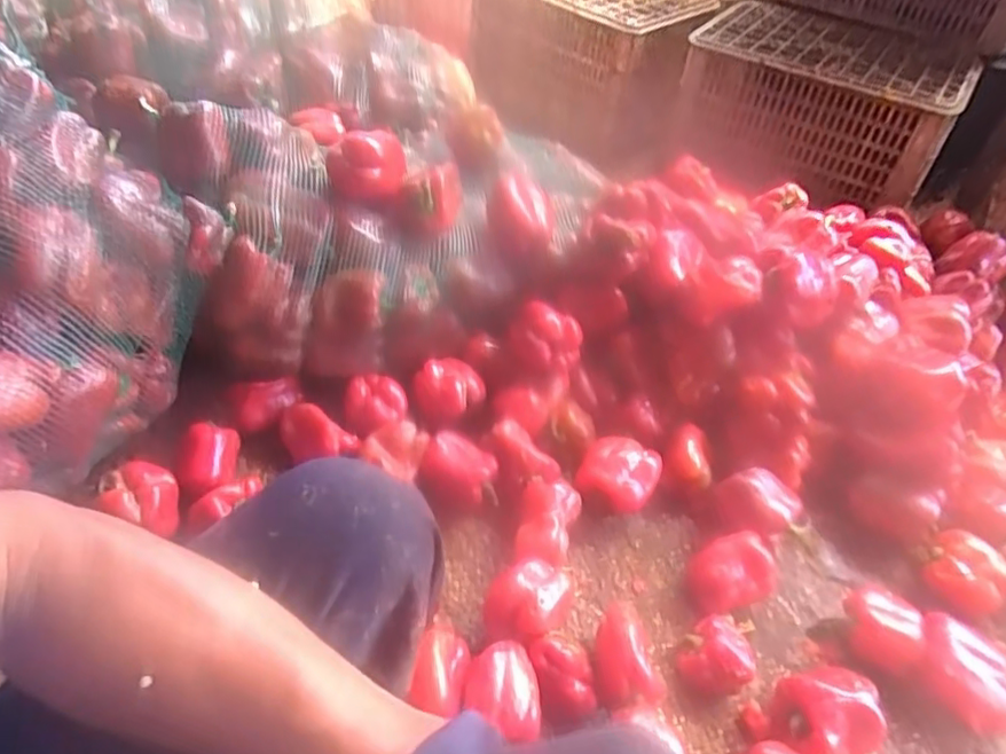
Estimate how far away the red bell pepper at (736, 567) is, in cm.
78.3
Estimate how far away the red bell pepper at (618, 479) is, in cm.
87.1
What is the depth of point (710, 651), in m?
0.693
